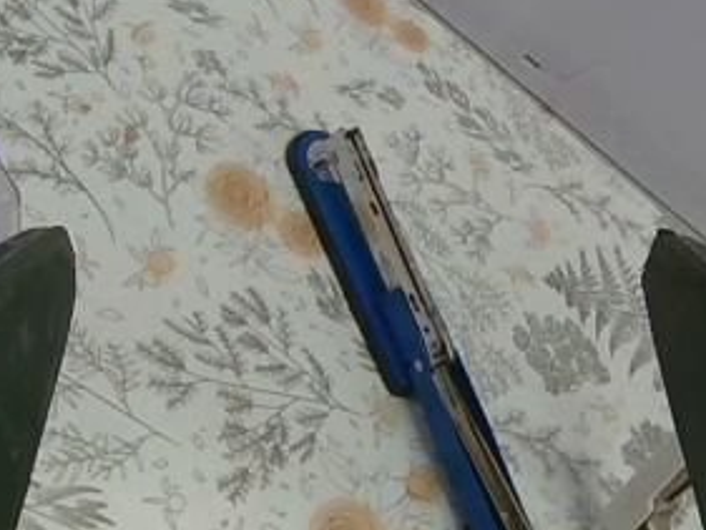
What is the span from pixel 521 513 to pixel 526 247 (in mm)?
191

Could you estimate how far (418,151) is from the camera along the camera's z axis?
61.8 centimetres

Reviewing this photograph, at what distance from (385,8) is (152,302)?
0.982ft

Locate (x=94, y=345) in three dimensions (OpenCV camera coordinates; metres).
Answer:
(-0.114, 0.035, 0.445)

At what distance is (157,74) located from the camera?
1.746 ft

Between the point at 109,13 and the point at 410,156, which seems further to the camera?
the point at 410,156

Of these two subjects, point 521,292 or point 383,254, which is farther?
point 521,292

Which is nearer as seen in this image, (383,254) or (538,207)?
(383,254)

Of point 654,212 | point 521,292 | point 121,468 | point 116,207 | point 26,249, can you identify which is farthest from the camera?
point 654,212

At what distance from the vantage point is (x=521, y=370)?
0.580 m

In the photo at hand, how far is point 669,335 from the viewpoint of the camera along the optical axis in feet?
0.475

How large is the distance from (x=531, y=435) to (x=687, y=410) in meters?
0.437

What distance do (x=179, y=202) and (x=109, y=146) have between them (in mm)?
45

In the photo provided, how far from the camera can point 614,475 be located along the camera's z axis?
583 millimetres

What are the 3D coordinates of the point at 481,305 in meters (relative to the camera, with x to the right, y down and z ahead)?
(0.075, 0.023, 0.587)

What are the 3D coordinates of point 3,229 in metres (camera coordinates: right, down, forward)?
(-0.082, -0.009, 0.233)

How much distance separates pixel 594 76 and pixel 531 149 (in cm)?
8.5

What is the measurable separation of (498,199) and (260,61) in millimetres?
179

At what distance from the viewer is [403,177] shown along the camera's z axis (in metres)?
0.601

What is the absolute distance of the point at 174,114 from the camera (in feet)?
1.726

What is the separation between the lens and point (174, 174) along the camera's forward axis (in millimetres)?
509

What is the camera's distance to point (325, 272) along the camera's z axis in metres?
0.535

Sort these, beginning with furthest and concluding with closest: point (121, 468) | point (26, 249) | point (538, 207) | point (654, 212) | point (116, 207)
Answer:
1. point (654, 212)
2. point (538, 207)
3. point (116, 207)
4. point (121, 468)
5. point (26, 249)
